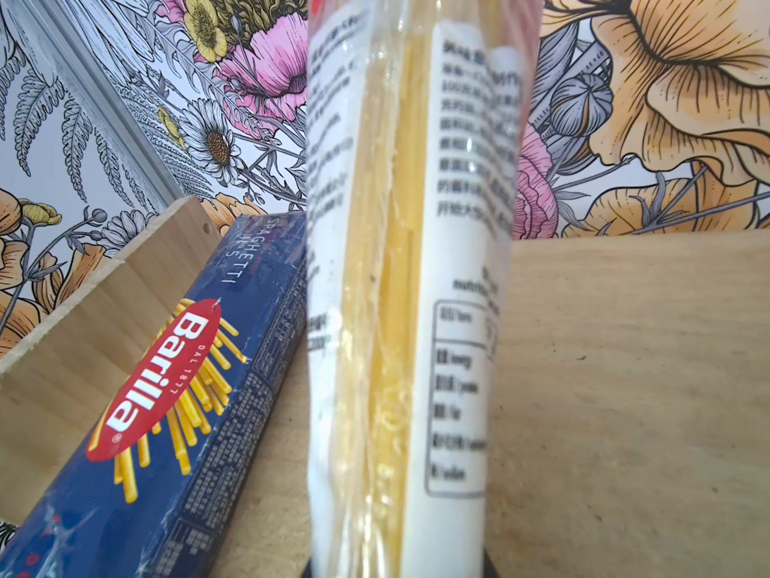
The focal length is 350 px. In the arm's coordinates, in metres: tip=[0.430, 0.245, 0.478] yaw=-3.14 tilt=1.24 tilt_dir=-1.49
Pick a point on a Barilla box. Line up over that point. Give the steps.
Barilla box: pixel (111, 551)
Spot straight below the gripper: (418, 562)
Gap right in the image ≈ -0.093 m
Gap up in the image ≈ -0.001 m
Image right, in the arm's axes = (cos(yaw), sin(yaw)) = (cos(-3.14), sin(-3.14)) = (-1.000, -0.002)
Image up, in the arm's axes = (-sin(yaw), cos(yaw)) = (0.002, -1.000)
Move = gap right · image right + gap up · image up = -0.093 · (-1.000, -0.002) + (-0.001) · (0.002, -1.000) = (0.093, 0.001) m
Target = tip + move = (0.430, 0.245) + (0.093, 0.001) = (0.523, 0.246) m
Length of the move = √(0.093² + 0.001²) = 0.093 m
Lined up before the move (within 0.02 m)? 0.093 ≥ 0.02, so no
